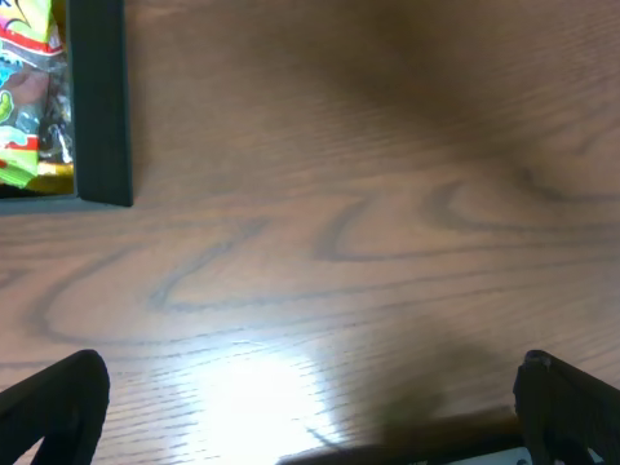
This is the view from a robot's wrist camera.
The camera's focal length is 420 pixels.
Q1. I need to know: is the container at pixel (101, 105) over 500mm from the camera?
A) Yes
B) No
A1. B) No

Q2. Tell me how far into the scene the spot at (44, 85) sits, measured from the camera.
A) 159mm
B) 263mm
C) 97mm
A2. B) 263mm

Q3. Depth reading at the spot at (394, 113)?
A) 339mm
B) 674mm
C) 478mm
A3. A) 339mm

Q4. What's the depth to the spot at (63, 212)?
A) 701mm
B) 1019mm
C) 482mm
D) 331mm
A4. D) 331mm

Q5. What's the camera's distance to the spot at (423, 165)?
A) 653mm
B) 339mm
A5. B) 339mm

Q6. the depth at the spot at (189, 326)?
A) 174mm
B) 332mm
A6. B) 332mm

